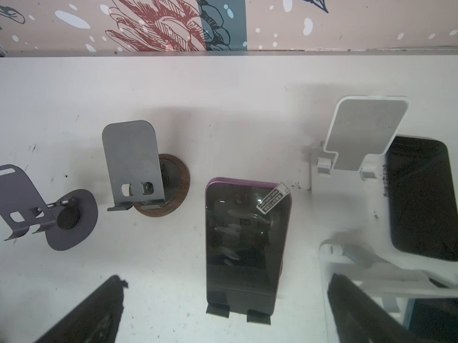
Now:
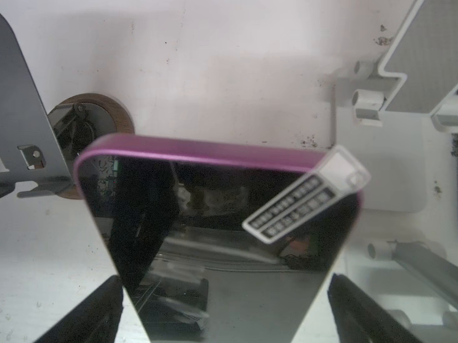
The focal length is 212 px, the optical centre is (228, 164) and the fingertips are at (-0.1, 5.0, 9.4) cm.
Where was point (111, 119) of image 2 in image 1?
[177, 169]
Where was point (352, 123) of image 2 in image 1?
[317, 175]
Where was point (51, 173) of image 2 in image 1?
[154, 197]
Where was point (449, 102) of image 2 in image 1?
[365, 165]
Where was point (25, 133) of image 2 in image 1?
[147, 176]
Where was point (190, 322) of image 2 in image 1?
[231, 265]
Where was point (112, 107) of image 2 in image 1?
[178, 162]
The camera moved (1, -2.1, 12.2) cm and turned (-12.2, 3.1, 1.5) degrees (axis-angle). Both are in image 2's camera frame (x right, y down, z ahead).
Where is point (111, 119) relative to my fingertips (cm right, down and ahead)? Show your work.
In image 1: (177, 169)
Lens distortion: small
With the camera's turn undone = (177, 169) rotated by (12.2, -3.1, -1.5) degrees = (163, 125)
Shift in x = 163 − 111 = 52 px
Pixels from centre = 163 − 228 = -65 px
Depth = (focal length × move right − pixels from centre × move ahead) ÷ shift = (212 × 1 − (-65) × 12.2) ÷ 52 = (212 − (-793)) ÷ 52 = 1005 ÷ 52 = 19.3 cm
Right of the camera ≈ -10.7 cm
Down from the camera ≈ -3.9 cm
From the fingertips = (right, down, depth) − fingertips = (-10.7, -3.9, 19.3) − (-0.1, 5.0, 9.4) = (-10.6, -8.9, 9.9) cm
Between the fingers? no
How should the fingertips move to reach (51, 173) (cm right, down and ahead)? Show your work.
In image 1: (154, 197)
Lens distortion: small
With the camera's turn undone = (154, 197) rotated by (12.2, -3.1, -1.5) degrees = (142, 154)
Shift in x = 142 − 51 = 91 px
Pixels from centre = 142 − 228 = -86 px
Depth = (focal length × move right − pixels from centre × move ahead) ÷ shift = (212 × 1 − (-86) × 12.2) ÷ 91 = (212 − (-1049.2)) ÷ 91 = 1261.2 ÷ 91 = 13.9 cm
Right of the camera = (x − centre x) × depth ÷ focal length = (51 − 228) × 13.9 ÷ 212 = -11.6 cm
Down from the camera = (y − centre y) × depth ÷ focal length = (173 − 164) × 13.9 ÷ 212 = 0.6 cm
From the fingertips = (right, down, depth) − fingertips = (-11.6, 0.6, 13.9) − (-0.1, 5.0, 9.4) = (-11.5, -4.4, 4.5) cm
Between the fingers? no
